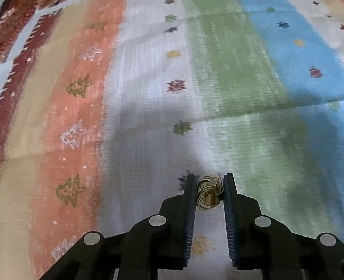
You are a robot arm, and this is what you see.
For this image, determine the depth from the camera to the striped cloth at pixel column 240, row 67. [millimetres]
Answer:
I'd estimate 254 mm.
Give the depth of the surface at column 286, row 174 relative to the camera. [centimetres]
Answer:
Close to 18.7 cm.
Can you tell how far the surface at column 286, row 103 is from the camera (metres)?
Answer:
Maybe 0.221 m.
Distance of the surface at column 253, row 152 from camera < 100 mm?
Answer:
No
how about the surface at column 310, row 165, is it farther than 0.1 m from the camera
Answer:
Yes
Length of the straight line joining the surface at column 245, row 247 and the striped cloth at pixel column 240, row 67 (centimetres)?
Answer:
Estimated: 23.6 cm.
